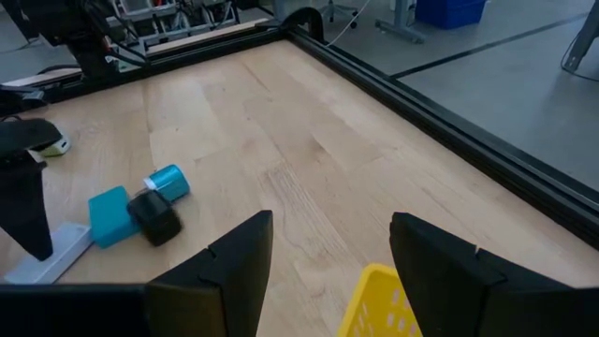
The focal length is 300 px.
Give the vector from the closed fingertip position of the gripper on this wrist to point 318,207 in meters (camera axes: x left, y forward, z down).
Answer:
(-0.006, 0.178, 0.015)

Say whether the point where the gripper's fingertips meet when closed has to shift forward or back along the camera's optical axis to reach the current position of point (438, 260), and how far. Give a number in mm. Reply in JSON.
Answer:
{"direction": "back", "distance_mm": 35}

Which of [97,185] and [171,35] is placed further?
[171,35]

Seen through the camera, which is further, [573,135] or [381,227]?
[573,135]

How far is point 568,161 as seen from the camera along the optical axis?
1492 millimetres

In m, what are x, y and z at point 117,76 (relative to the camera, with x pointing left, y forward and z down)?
(0.333, 0.549, -0.174)

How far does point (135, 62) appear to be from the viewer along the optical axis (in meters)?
0.559

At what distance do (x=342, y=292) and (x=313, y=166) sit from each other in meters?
0.145

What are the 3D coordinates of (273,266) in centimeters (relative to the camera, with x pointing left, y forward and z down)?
(2.2, 24.5, 7.6)

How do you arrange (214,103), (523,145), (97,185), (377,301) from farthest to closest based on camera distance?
(523,145) > (214,103) > (97,185) > (377,301)

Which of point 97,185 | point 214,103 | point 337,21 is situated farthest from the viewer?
point 337,21

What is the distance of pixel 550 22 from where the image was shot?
9.163 feet

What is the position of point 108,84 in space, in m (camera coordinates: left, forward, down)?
(0.349, 0.547, -0.158)

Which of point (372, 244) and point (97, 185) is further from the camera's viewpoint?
point (97, 185)

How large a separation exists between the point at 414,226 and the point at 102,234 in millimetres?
279

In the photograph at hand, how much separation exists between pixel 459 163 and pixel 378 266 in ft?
0.628

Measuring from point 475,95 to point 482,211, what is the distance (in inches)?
83.77

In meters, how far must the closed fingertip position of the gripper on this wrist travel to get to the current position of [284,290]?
0.141

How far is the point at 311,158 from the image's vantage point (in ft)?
1.120

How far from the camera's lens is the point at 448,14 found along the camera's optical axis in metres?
2.807

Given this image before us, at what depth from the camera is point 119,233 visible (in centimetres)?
27.7

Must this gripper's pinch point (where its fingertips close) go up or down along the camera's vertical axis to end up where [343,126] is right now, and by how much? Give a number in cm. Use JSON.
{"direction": "up", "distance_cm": 7.5}

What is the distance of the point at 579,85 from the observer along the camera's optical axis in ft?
6.512

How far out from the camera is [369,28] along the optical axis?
10.621 ft

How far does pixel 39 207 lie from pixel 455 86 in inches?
94.69

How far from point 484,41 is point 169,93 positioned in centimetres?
301.2

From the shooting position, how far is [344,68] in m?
0.475
